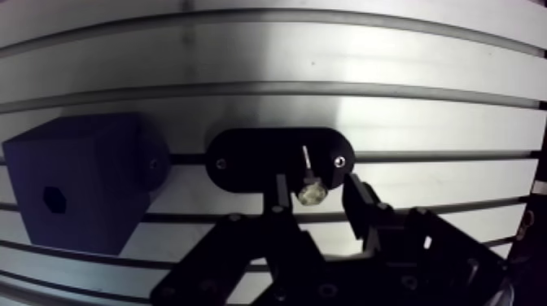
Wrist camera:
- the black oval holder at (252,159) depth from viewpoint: 8.4 in
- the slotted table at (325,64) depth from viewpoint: 7.9 in
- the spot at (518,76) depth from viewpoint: 7.8 in
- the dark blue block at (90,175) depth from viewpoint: 6.0 in
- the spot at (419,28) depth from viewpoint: 7.7 in
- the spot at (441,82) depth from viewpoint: 8.0 in
